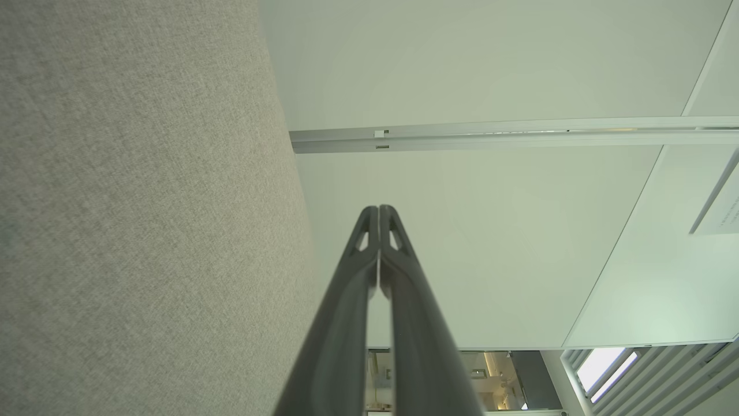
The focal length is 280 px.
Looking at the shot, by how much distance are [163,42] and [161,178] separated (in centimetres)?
8.7

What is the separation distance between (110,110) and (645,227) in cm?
112.8

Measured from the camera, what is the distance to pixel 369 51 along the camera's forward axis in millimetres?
616

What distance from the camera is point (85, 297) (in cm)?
12.5

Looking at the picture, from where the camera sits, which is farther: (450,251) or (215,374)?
(450,251)

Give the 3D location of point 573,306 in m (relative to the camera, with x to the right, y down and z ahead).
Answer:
(0.707, 0.388, 0.962)

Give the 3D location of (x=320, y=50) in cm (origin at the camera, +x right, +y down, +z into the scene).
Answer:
(-11.4, -32.5, 62.2)

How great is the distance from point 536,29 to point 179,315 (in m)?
0.725

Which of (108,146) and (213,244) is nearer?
(108,146)

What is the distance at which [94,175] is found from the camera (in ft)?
0.428

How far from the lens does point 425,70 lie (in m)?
0.624

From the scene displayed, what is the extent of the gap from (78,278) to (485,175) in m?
0.772

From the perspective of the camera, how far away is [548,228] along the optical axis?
813 mm

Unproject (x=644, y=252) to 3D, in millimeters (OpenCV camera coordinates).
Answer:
(826, 173, 817)

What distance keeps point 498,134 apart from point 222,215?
0.646 m

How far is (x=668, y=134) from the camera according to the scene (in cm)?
62.2

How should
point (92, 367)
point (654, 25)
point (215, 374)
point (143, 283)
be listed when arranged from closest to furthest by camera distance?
point (92, 367) → point (143, 283) → point (215, 374) → point (654, 25)

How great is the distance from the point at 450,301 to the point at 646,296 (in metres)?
0.657

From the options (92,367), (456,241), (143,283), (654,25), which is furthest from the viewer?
(456,241)

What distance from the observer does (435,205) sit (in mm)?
815

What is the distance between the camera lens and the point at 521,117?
0.653m

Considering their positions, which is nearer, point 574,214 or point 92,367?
point 92,367

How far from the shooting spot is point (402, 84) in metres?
0.645
